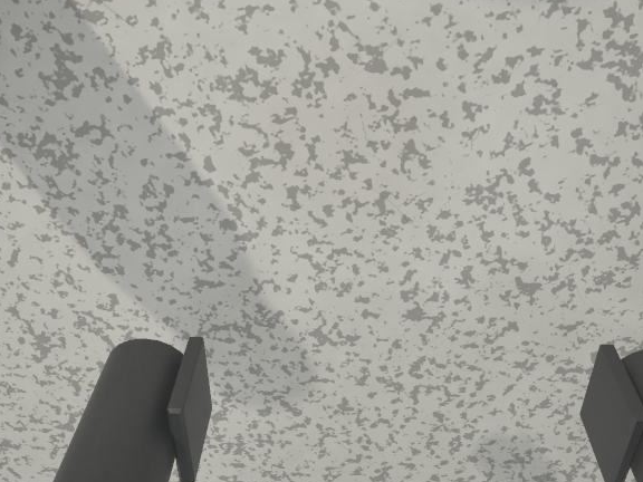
### Estimate the camera's range to pixel 241,100. Reply in plain English.
About 193 mm from the camera.

### Estimate the camera's range to pixel 17,378. Reply in plain English.
About 263 mm from the camera.

### Estimate the camera's range to pixel 354,281. Reply in plain English.
About 226 mm from the camera.

